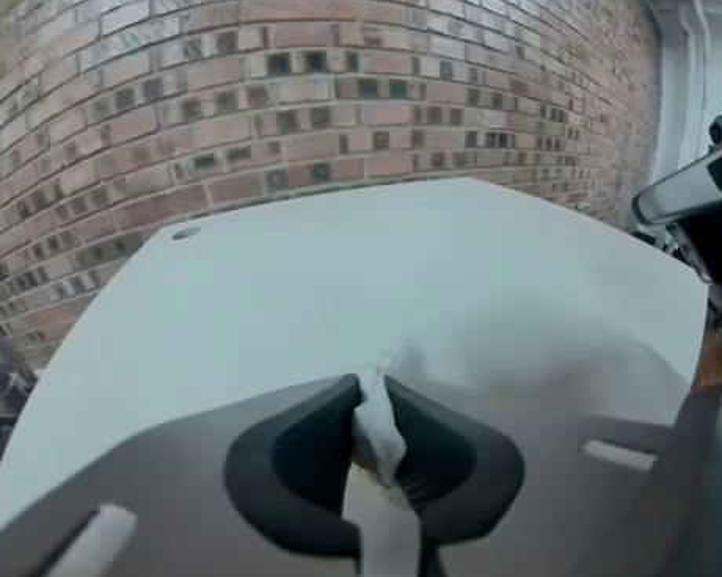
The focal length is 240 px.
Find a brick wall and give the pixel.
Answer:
(272, 49)

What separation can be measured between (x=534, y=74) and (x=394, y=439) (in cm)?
101.1

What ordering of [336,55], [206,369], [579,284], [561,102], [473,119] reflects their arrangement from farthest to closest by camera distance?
1. [561,102]
2. [473,119]
3. [336,55]
4. [579,284]
5. [206,369]

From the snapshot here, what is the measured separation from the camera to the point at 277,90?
1.182ft

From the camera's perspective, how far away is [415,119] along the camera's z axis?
0.480 meters

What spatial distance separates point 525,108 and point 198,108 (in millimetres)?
912

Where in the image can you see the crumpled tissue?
(375, 436)

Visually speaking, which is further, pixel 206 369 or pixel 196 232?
pixel 196 232

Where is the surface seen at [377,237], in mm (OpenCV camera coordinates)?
(22, -68, 312)

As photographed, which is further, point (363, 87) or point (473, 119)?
point (473, 119)

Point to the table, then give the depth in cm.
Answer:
(335, 283), 23.7 cm

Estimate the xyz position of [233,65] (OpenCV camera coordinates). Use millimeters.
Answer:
(-251, -418, 304)

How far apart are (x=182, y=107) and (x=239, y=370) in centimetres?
50.4

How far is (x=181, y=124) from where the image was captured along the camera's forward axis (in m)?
0.334

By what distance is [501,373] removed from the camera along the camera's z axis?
0.145 m

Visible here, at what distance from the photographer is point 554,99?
0.549 metres

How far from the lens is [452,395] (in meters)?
0.138

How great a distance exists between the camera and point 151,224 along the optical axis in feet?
1.361

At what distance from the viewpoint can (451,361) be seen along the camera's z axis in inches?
6.21

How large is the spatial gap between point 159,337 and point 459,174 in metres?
0.733
